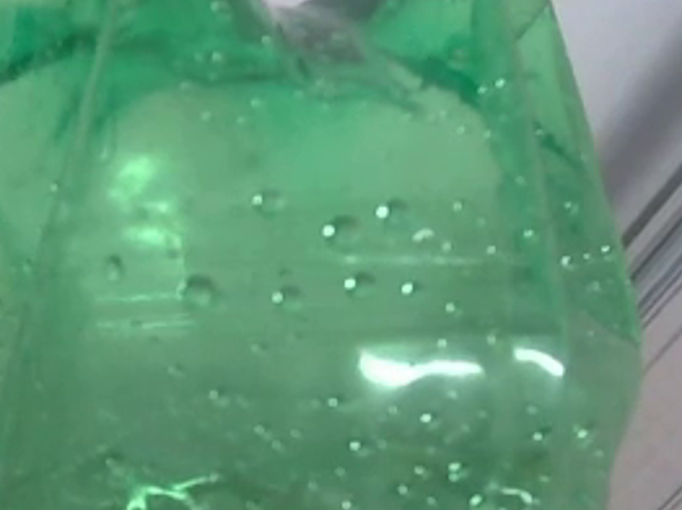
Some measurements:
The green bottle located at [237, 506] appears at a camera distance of 6.3 cm.
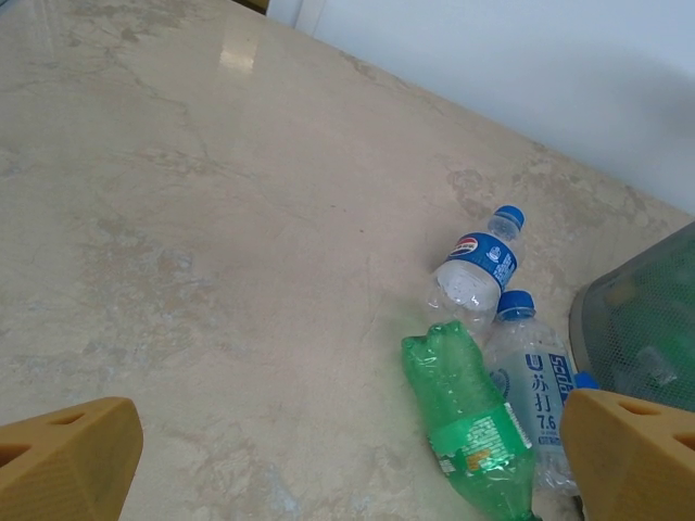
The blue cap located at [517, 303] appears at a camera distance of 37.8 cm.
